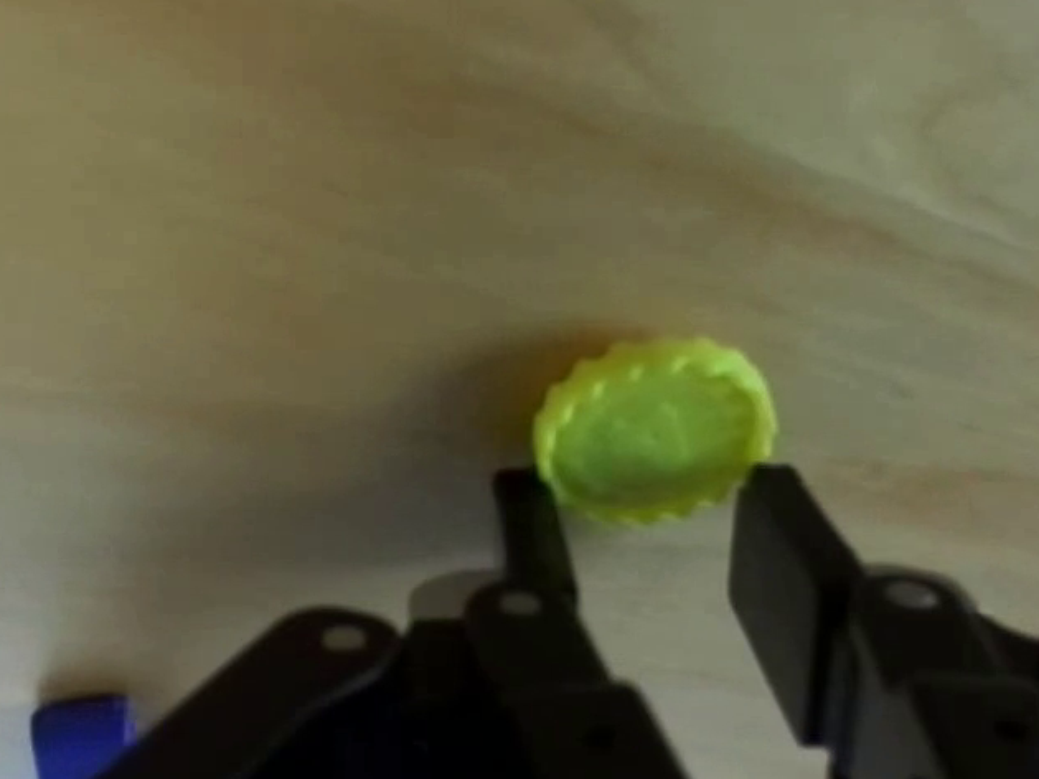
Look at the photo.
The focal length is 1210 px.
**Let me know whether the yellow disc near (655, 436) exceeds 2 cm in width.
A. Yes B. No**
A

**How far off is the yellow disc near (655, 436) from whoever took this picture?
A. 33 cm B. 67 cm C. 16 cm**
C

